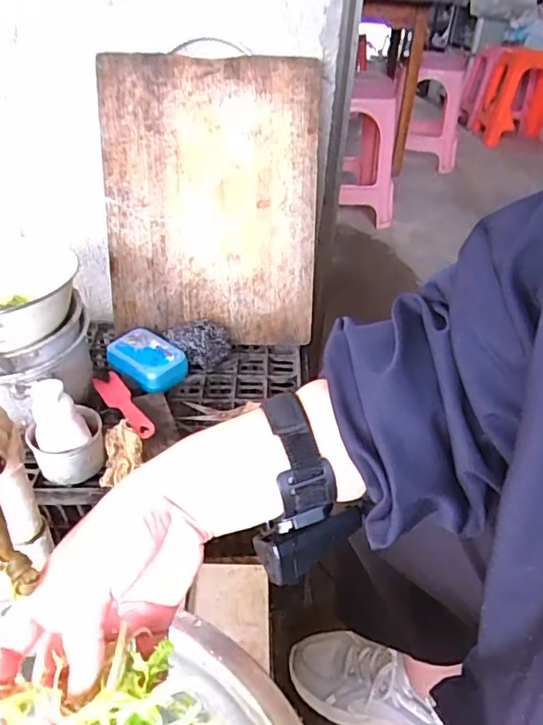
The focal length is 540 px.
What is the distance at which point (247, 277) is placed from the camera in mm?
817

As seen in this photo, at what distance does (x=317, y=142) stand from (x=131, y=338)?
1.274ft

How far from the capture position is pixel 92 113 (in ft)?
2.417

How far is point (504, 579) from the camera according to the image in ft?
0.916

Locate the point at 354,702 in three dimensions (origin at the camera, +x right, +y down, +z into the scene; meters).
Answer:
(0.100, 0.407, 0.645)

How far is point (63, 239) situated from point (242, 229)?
0.333 meters

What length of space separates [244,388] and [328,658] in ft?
1.216

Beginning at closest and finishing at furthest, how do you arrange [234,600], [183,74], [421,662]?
1. [234,600]
2. [421,662]
3. [183,74]

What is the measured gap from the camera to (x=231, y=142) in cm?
75.7

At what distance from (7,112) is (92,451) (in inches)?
21.76

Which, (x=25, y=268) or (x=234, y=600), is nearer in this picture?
(x=234, y=600)

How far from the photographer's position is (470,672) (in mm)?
399

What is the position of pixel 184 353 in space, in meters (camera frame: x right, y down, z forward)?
(-0.126, -0.013, 0.776)

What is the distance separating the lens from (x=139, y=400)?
0.715 metres

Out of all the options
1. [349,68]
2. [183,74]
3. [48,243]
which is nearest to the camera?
[183,74]

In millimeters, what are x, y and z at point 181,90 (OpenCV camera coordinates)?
(-123, -370, 731)

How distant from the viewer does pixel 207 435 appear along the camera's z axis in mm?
327

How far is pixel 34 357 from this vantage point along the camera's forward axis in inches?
25.03

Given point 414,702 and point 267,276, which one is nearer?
point 414,702

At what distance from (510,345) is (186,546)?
0.206 meters

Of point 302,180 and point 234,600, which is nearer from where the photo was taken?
point 234,600

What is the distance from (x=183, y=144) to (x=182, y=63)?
0.326 feet

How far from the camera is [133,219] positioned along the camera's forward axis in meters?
0.780
